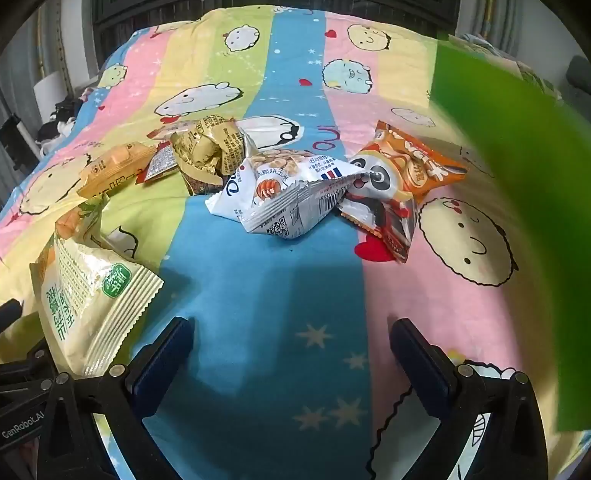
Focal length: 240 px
1. Checking: how far is the spot at pixel (377,60) from the white packet located at (283,190) (centimetres)?
49.3cm
2. what is distance between the orange panda packet located at (402,178) and the spot at pixel (271,297)
Answer in centimetres.
9.8cm
3. How far is the spot at pixel (352,119) to the spot at pixel (214,407) (centimetres)?
32.1cm
4. Need to know the nearer one: the white packet located at (283,190) or the spot at pixel (139,284).
The spot at pixel (139,284)
5. distance from camera to the orange panda packet located at (402,178) (centimetres)?
12.3cm
6. In three-dimensional space, how far apart are the spot at pixel (453,185) and the spot at pixel (139,284) (centimetres)?
25.6cm
7. Between the spot at pixel (460,185) and the spot at pixel (377,60), which is at greater depth?
The spot at pixel (377,60)
